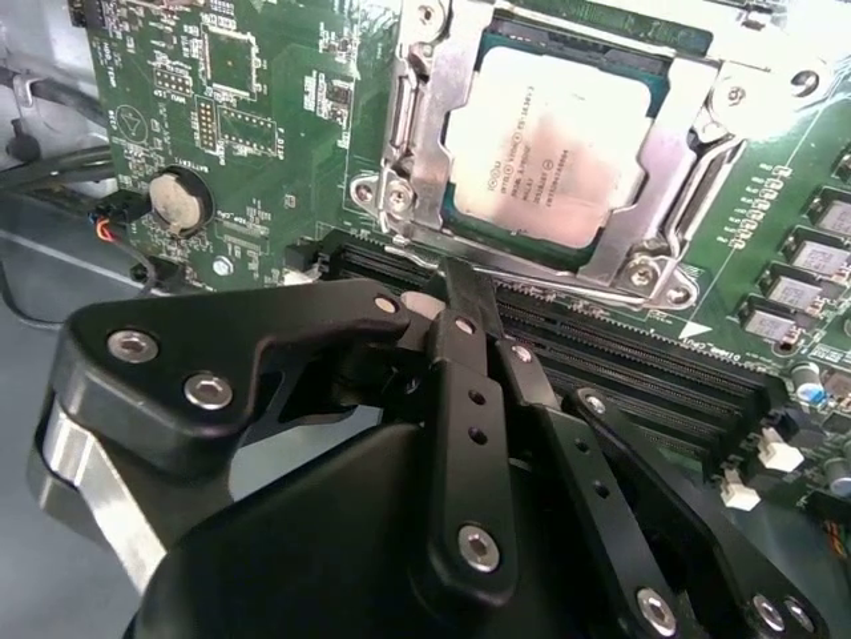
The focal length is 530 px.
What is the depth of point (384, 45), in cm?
13.5
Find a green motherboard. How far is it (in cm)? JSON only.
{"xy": [261, 96], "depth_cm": 15.4}
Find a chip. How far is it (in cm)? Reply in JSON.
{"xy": [548, 133], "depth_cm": 12.6}
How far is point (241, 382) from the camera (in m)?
0.076
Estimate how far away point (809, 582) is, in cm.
15.7
